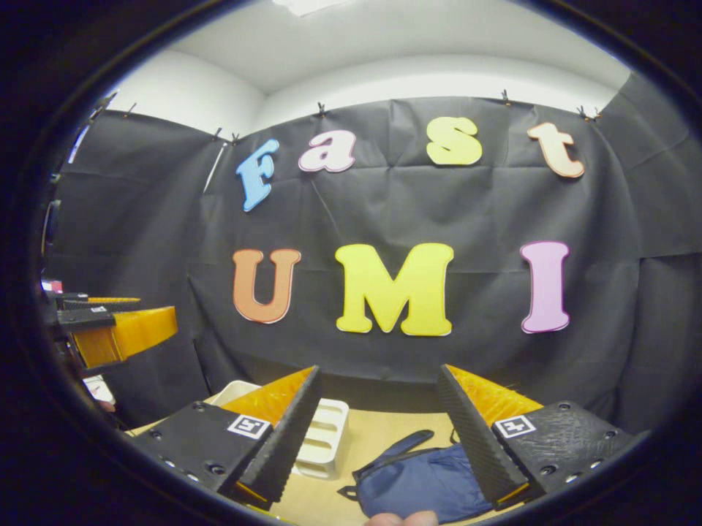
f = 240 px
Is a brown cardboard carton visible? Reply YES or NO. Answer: NO
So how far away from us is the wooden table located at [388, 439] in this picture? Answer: Estimated at 506 millimeters.
